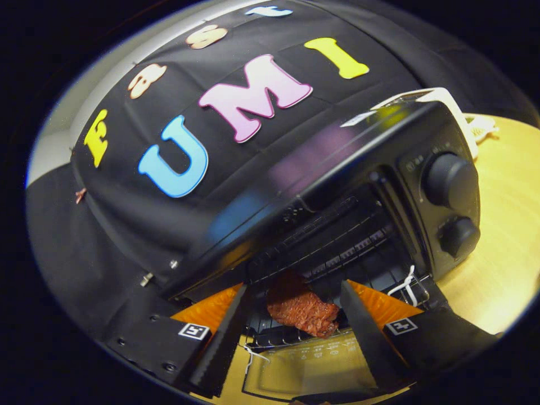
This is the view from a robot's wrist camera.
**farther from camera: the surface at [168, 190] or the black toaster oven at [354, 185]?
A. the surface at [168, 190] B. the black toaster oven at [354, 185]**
A

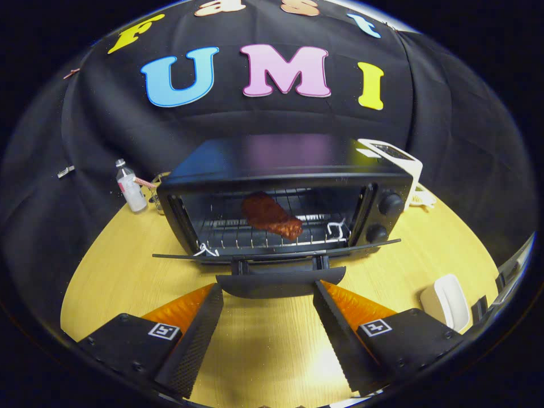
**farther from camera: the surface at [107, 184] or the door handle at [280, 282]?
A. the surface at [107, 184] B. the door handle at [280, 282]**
A

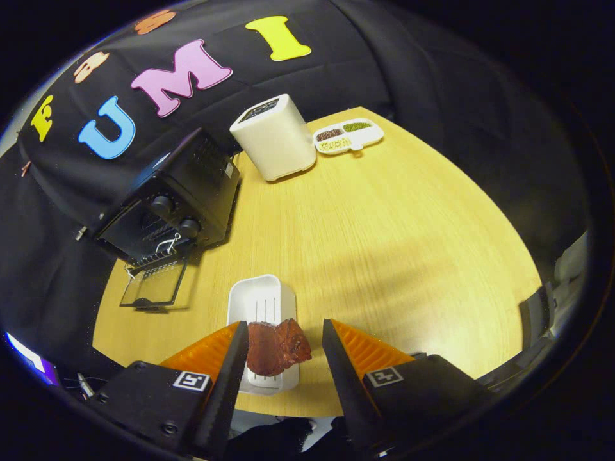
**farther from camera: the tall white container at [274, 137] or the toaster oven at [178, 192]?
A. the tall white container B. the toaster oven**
A

